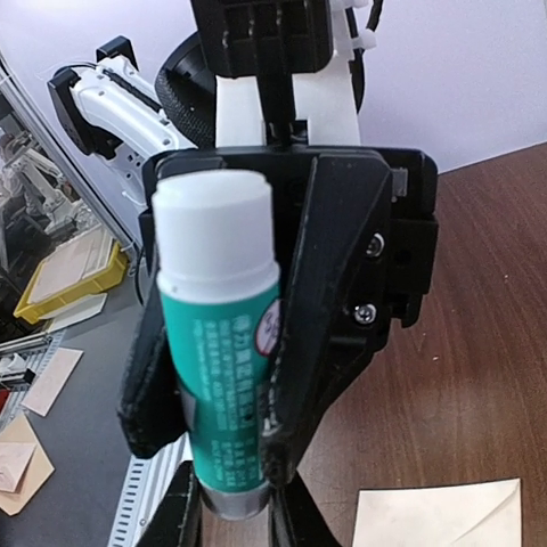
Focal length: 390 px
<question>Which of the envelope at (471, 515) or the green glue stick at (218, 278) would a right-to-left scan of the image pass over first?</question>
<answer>the envelope</answer>
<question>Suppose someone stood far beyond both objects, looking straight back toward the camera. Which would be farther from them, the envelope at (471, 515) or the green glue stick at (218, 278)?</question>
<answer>the green glue stick</answer>
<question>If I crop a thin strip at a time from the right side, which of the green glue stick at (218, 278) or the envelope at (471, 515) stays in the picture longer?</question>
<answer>the green glue stick</answer>
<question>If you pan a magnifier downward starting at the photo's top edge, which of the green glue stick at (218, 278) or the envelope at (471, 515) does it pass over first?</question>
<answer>the green glue stick</answer>
